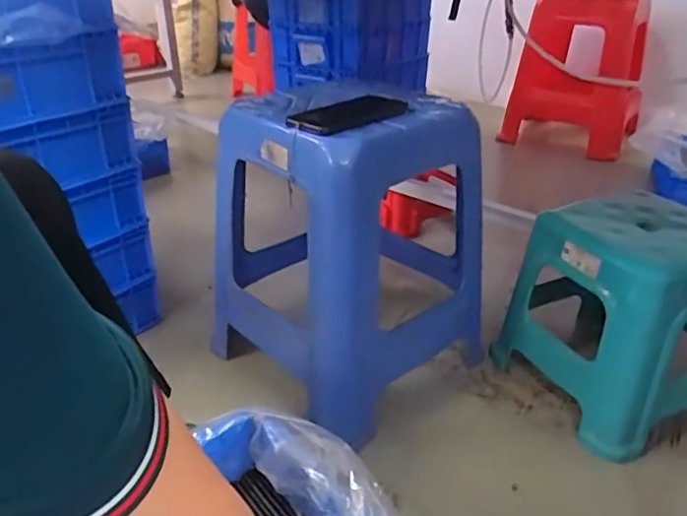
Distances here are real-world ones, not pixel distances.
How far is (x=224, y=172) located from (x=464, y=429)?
517 millimetres

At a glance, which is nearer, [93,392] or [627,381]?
[93,392]

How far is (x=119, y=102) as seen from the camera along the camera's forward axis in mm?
879

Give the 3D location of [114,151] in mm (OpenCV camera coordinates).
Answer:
(-361, -169, 896)

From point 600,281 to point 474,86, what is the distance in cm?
177.4

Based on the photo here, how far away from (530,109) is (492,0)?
0.394 metres

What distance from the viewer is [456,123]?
74.8 centimetres

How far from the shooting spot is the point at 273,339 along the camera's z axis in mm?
857

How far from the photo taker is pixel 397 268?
3.835ft

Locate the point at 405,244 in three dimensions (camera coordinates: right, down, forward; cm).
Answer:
(11.0, -2.4, 101.1)

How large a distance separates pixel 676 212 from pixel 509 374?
0.352 metres

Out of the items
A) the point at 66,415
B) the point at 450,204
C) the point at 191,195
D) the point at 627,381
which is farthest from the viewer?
the point at 191,195

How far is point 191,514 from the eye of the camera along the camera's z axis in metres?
0.253

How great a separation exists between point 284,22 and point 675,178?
1.108m

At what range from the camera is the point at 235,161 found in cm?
82.1

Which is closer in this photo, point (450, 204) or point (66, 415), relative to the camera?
point (66, 415)

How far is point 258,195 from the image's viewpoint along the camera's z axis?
1.718m

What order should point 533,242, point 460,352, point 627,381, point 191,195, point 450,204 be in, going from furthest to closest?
point 191,195 → point 450,204 → point 460,352 → point 533,242 → point 627,381

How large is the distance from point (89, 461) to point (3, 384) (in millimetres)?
45

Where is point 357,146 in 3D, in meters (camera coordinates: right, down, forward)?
(0.017, -0.134, 0.680)

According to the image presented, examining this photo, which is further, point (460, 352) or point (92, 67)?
point (460, 352)

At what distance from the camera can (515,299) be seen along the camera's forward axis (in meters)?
0.913

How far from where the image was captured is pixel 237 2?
2.528 meters
